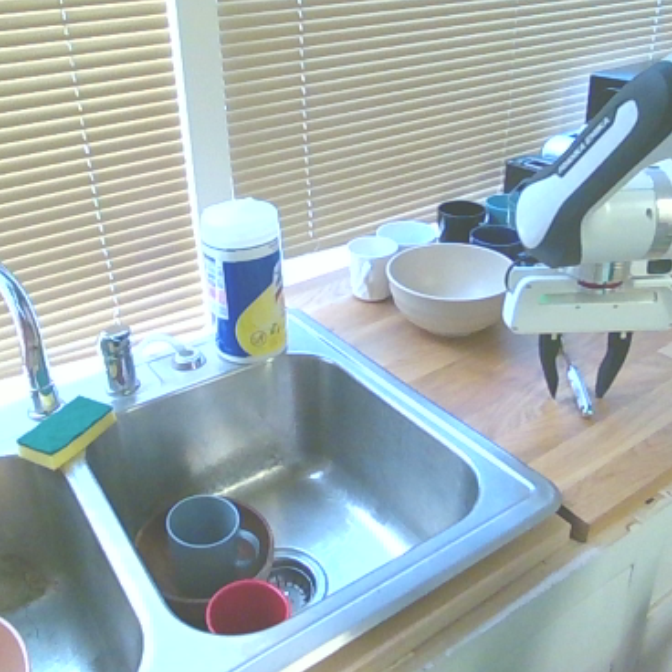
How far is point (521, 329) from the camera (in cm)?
85.3
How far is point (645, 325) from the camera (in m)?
0.85
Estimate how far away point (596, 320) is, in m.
0.85
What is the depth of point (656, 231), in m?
0.68
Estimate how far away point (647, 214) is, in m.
0.68
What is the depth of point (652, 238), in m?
0.68
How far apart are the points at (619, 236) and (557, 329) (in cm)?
20.4
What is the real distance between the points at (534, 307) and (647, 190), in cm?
21.0
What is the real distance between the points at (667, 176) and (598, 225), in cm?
9.0
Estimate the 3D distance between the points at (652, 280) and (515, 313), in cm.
15.4
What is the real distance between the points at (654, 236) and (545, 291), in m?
0.17
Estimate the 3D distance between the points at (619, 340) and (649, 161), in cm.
36.0
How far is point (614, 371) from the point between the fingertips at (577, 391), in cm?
5.2
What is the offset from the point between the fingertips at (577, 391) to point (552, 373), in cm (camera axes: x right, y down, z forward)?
-4.1, -2.7, -2.2
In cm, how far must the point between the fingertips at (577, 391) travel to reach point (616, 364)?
6.0
